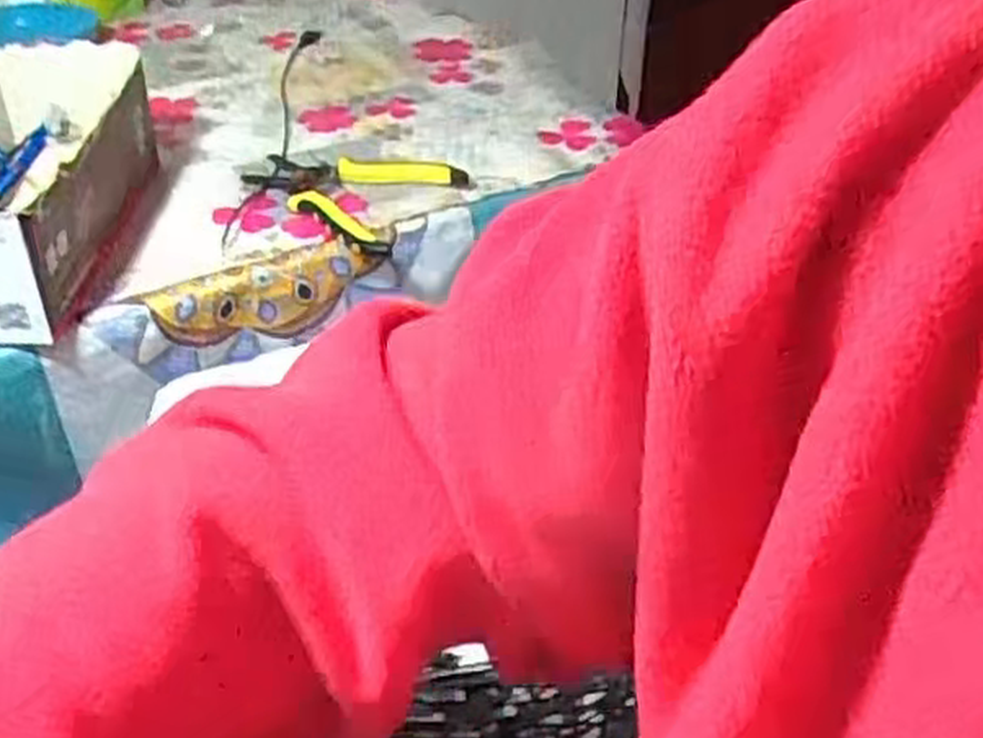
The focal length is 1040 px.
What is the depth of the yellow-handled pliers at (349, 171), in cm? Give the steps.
Opposite edges: (240, 177), (471, 186)
Actual size parallel to the image plane ≈ 17.5 cm
Size in pixels = sqrt((471 - 240)^2 + (186 - 177)^2) = 231 px
Distance = focal length * actual size / size in pixels = 1040 * 17.5 / 231 = 78.8 cm
